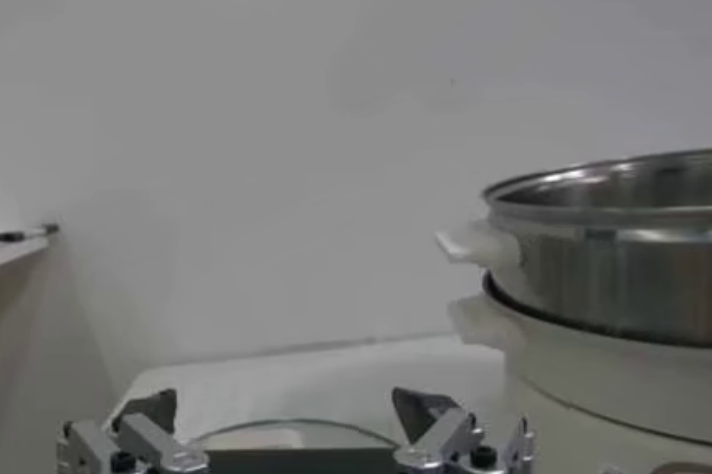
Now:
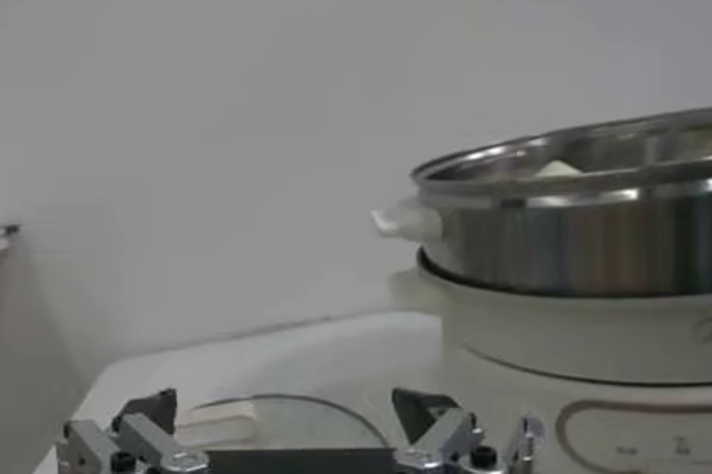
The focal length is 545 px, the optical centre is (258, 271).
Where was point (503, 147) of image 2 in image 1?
[584, 170]
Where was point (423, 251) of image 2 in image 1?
[490, 277]
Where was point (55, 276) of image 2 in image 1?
[92, 279]
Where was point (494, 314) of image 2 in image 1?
[574, 355]
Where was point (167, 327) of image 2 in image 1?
[202, 338]
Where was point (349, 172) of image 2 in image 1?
[401, 189]
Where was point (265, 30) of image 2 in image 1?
[322, 38]
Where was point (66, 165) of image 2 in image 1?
[111, 167]
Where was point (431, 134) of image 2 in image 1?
[491, 154]
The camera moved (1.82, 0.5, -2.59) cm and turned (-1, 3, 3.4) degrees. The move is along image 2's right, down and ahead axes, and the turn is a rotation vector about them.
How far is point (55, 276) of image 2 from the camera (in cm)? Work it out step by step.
Same point in image 1: (92, 279)
Lens distortion: small
Corrected for the turn = (92, 279) rotated by (1, -3, -3.4) degrees = (61, 280)
Shift in x = 61 - 55 = 6 px, too small to triangulate
Depth by eye ~ 77.2 cm
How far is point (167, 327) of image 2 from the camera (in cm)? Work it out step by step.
Same point in image 1: (202, 338)
Lens distortion: small
Corrected for the turn = (202, 338) rotated by (1, -3, -3.4) degrees = (177, 333)
Shift in x = 177 - 167 = 10 px
Pixels from centre = 177 - 258 = -81 px
Depth = (focal length * move right - pixels from centre * move ahead) / shift = (545 * 1.82 - (-81) * (-2.59)) / 10 = (991.9 - 209.79) / 10 = 782.11 / 10 = 78.2 cm
